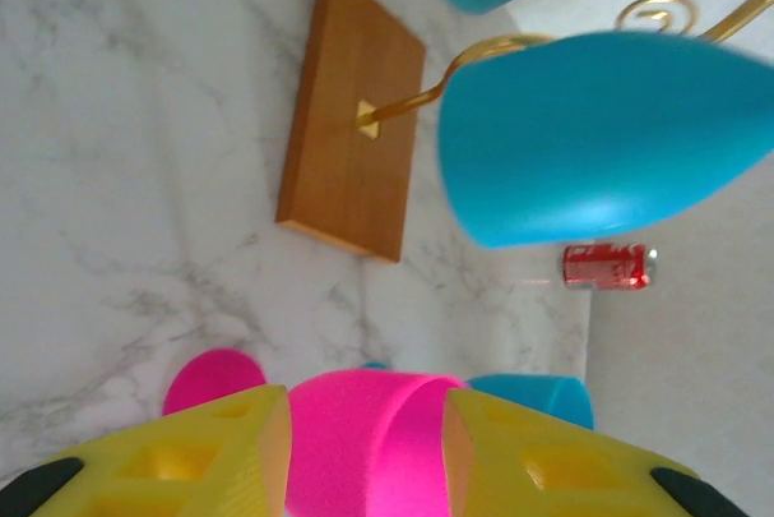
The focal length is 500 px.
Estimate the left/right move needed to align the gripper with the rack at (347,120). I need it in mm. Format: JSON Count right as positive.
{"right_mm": -20}
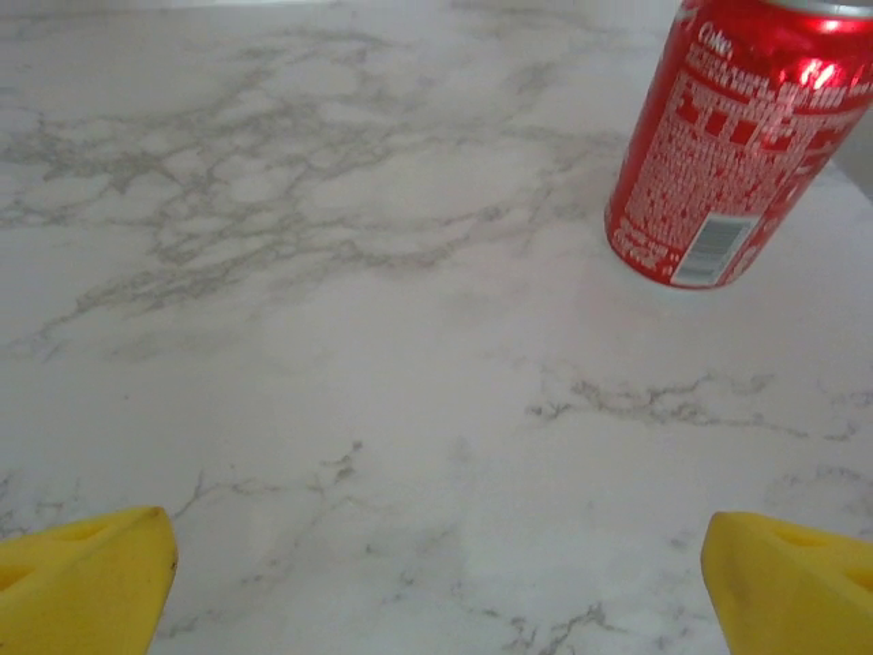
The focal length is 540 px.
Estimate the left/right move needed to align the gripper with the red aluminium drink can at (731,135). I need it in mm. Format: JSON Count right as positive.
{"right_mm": 91}
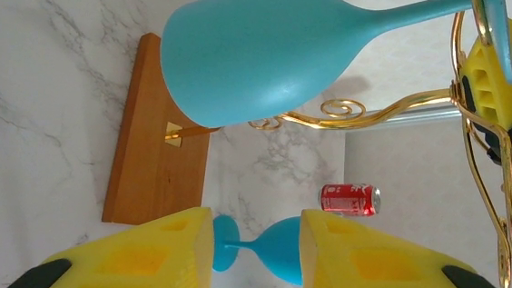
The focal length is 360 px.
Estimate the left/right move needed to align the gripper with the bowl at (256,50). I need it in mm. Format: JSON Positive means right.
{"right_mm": -2}
